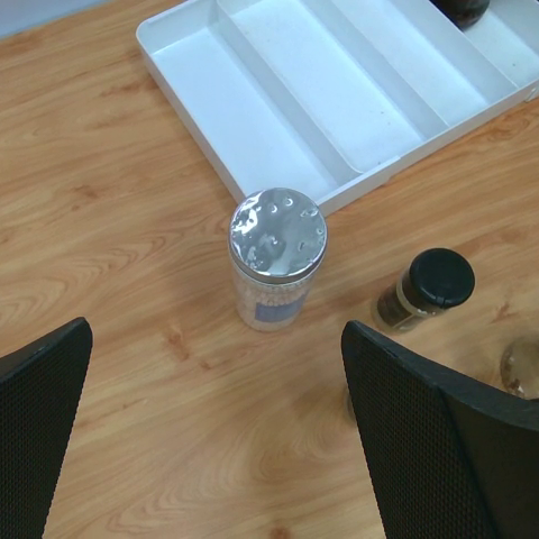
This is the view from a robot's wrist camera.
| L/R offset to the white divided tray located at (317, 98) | right by 4.0 in |
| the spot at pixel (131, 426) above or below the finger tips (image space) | below |
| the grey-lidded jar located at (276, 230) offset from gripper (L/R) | right by 1.3 in |
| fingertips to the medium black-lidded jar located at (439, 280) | 7.7 in |
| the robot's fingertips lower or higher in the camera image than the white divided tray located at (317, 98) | lower |
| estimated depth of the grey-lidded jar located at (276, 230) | 9.9 in |
